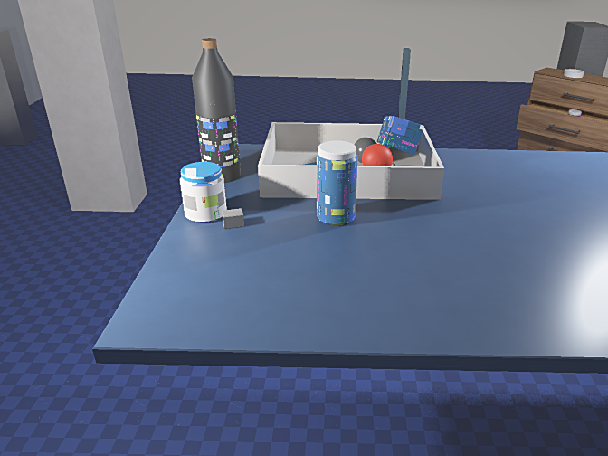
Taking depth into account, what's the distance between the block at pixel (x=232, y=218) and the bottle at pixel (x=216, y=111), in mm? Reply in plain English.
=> 266 millimeters or so.
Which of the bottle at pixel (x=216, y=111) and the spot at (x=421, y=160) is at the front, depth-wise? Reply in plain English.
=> The nearer one is the bottle at pixel (x=216, y=111).
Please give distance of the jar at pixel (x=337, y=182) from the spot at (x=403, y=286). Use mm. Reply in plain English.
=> Best guess: 249 millimeters.
